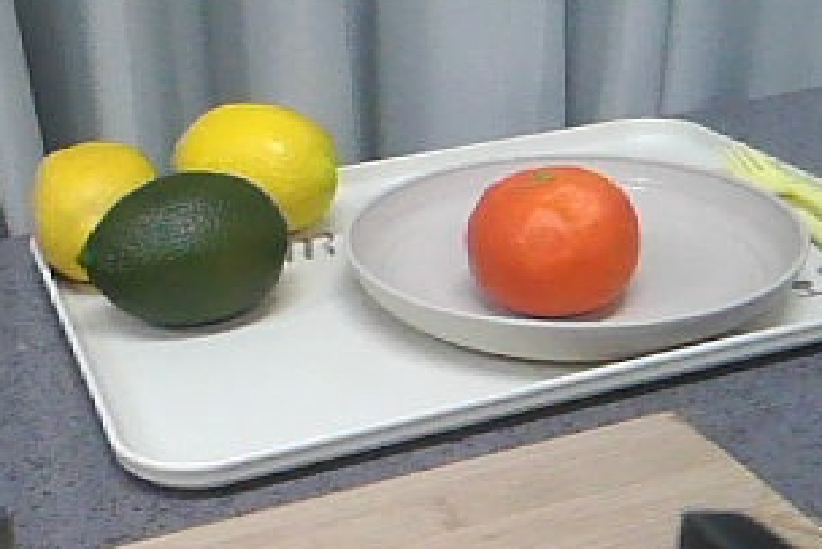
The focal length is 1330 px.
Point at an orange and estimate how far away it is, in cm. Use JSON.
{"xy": [550, 236], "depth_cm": 51.8}
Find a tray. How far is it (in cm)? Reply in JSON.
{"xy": [312, 379], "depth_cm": 51.8}
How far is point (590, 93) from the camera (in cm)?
81.2
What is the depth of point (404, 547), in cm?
39.6
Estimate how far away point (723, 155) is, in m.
0.720
